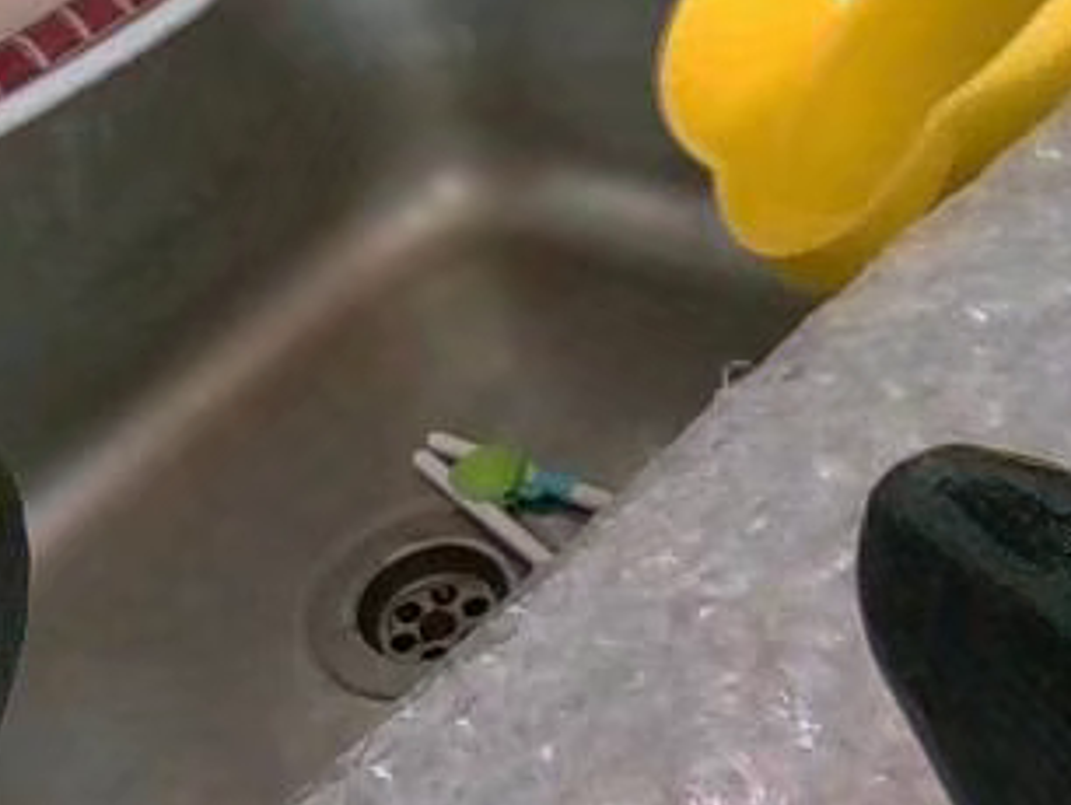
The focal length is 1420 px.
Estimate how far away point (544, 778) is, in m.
0.174
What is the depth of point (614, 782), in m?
0.172
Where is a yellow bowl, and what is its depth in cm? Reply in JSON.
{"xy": [859, 54], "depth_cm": 34.3}
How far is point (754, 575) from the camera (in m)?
0.190
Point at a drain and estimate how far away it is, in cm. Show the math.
Position in the image: (414, 586)
Opposite edges: (329, 672), (468, 534)
Size in pixels = sqrt((468 - 329)^2 + (672 - 534)^2) = 196 px
Physical size ≈ 6.8 cm
Depth = focal length * physical size / size in pixels = 1420 * 6.8 / 196 = 49.3 cm
